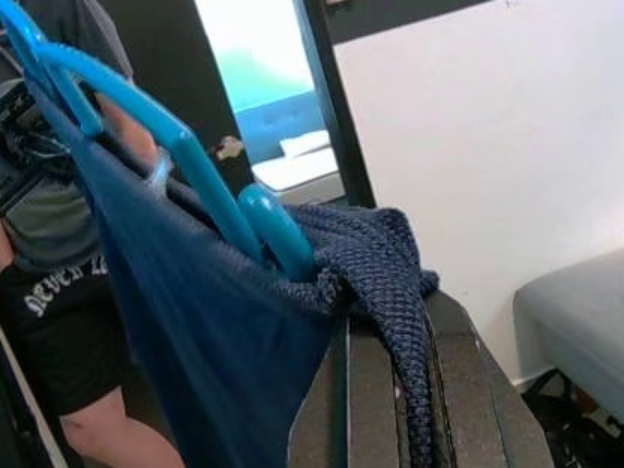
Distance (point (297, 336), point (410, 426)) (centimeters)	3
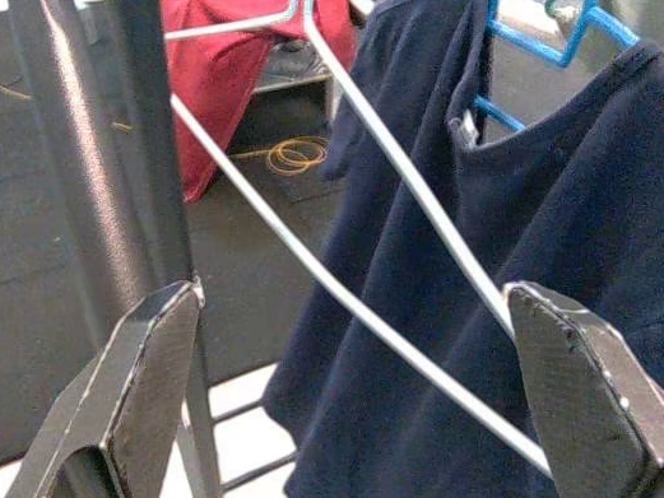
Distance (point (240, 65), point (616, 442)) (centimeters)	108
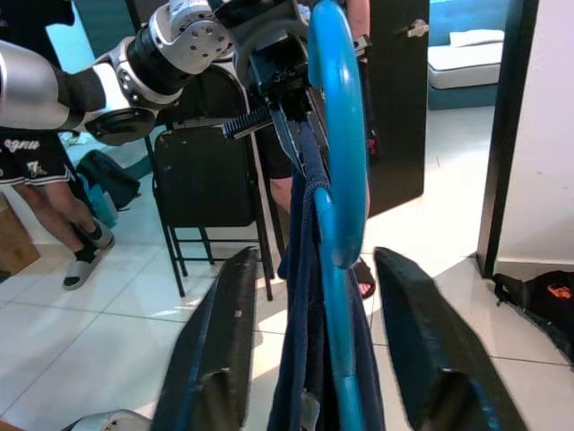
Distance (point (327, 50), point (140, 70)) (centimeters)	29
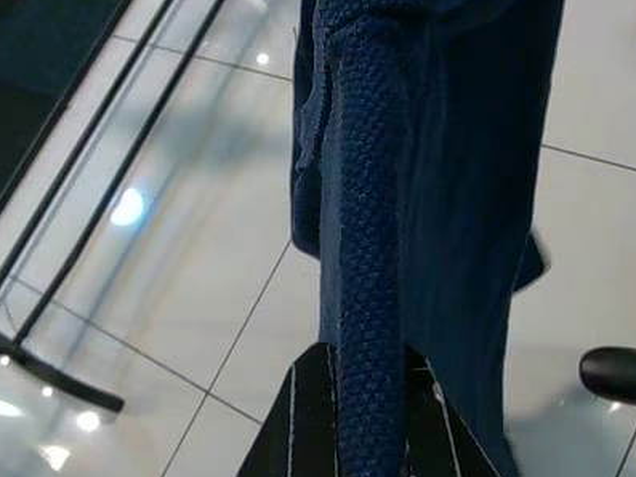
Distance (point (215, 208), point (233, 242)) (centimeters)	7
